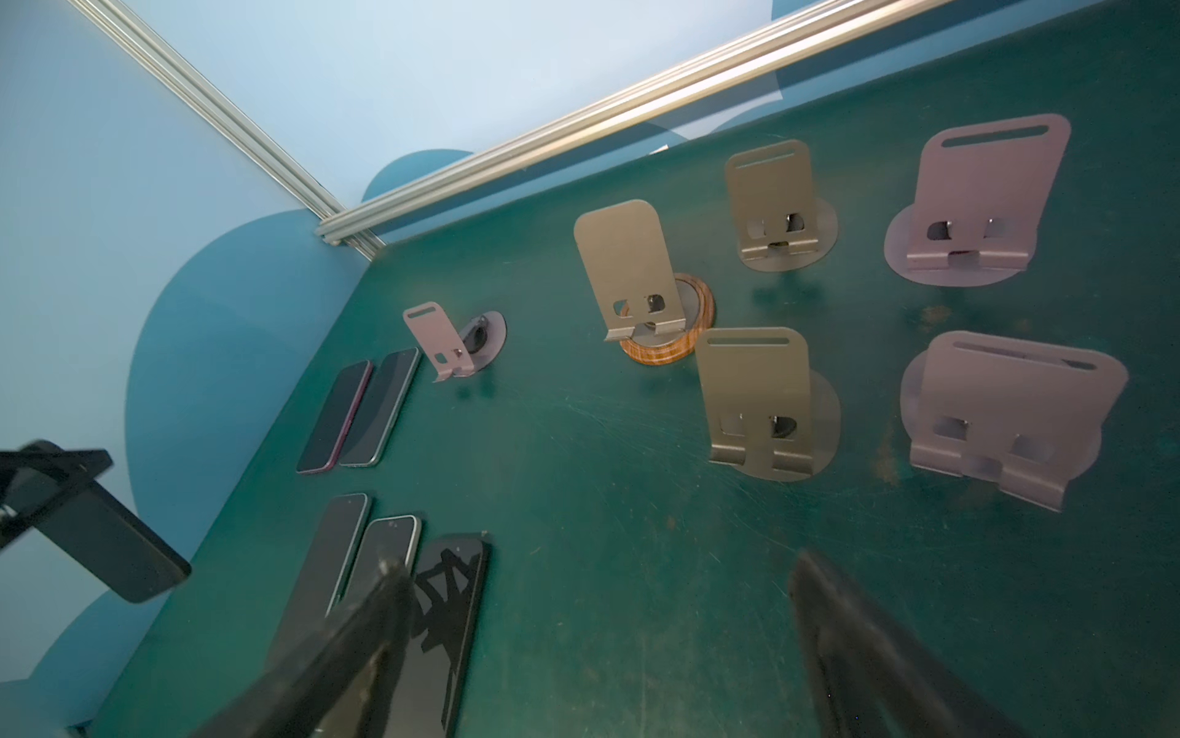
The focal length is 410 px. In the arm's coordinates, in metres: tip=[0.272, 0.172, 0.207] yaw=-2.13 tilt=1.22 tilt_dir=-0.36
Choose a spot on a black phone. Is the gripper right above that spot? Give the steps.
Black phone: pixel (317, 590)
Going straight down, the gripper lands at: (754, 656)
Gap right in the image ≈ -0.396 m
Gap up in the image ≈ 0.065 m
Image right, in the arm's axes = (cos(yaw), sin(yaw)) = (cos(-2.13), sin(-2.13)) = (-0.531, -0.848)
Image up, in the arm's axes = (-sin(yaw), cos(yaw)) = (0.848, -0.531)
Move = gap right * image right + gap up * image up = -0.396 * (-0.531, -0.848) + 0.065 * (0.848, -0.531) = (0.265, 0.301) m
New position = tip + move = (0.272, 0.172) + (0.265, 0.301) = (0.537, 0.473) m
Length of the move = sqrt(0.265^2 + 0.301^2) = 0.401 m
Lined up (within 0.02 m)? 0.401 >= 0.02, so no
